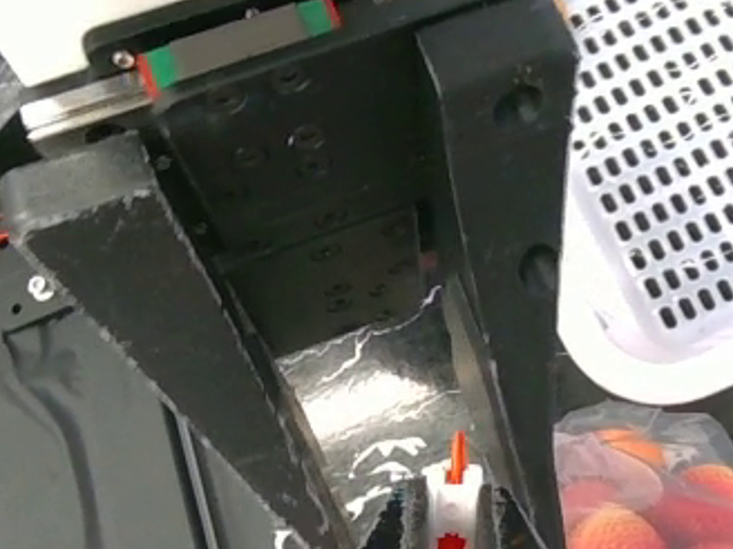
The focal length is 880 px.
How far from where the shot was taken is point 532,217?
14.6 centimetres

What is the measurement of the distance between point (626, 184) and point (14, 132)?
306mm

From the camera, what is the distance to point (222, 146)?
14.0 cm

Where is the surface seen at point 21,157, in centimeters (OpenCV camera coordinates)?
(-17.8, -5.9, 48.8)

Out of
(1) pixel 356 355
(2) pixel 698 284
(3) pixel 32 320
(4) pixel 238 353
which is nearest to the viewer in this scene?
(4) pixel 238 353

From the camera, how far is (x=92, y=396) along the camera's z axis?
1.548 feet

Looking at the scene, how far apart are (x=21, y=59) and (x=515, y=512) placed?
96 mm

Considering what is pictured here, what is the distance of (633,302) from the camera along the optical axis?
39.9cm

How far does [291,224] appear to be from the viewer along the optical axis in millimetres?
164

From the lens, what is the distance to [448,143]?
13.3 centimetres

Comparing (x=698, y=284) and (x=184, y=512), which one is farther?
(x=184, y=512)

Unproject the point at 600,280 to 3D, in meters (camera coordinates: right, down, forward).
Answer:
(0.110, 0.003, 0.407)

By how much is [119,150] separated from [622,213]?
1.064 feet

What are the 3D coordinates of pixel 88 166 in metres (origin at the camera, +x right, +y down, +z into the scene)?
(-0.038, -0.014, 0.128)

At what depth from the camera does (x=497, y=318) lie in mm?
153

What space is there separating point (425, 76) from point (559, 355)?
0.288 metres

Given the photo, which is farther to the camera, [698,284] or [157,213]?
[698,284]

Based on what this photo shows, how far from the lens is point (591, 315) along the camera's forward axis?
0.304m

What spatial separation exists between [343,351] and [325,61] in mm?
316

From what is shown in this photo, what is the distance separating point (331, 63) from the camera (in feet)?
0.431

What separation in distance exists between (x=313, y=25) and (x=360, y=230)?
5.1 cm

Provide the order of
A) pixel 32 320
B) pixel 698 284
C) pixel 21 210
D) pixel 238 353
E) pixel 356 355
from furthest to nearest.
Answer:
pixel 32 320, pixel 356 355, pixel 698 284, pixel 238 353, pixel 21 210
